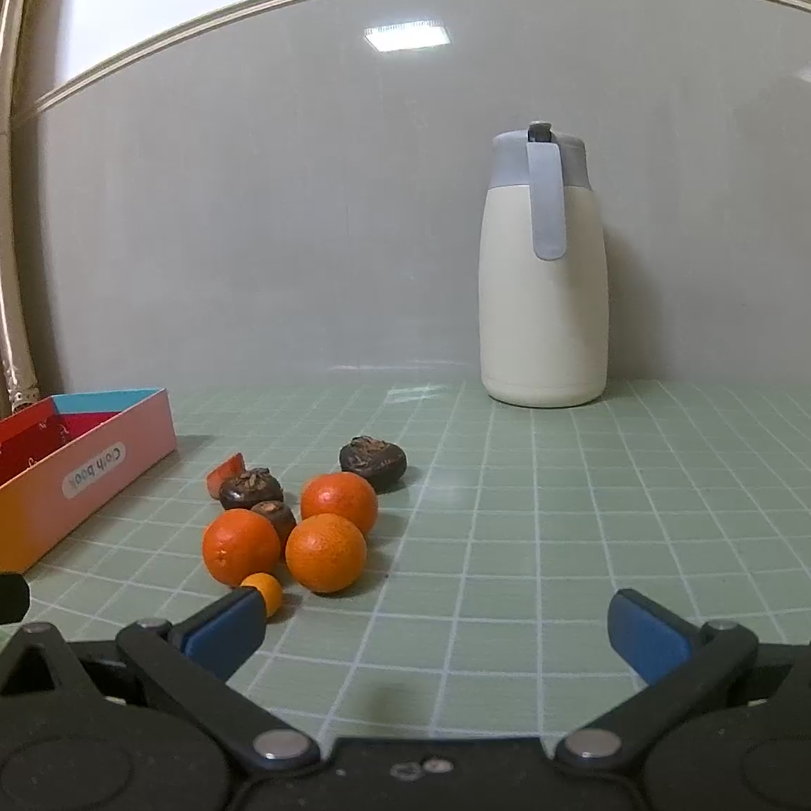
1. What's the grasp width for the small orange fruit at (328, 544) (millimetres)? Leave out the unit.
38
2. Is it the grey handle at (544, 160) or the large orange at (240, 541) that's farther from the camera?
grey handle
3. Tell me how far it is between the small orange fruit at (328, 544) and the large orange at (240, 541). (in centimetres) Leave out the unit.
4.5
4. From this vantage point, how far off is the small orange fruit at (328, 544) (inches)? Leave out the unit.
9.5
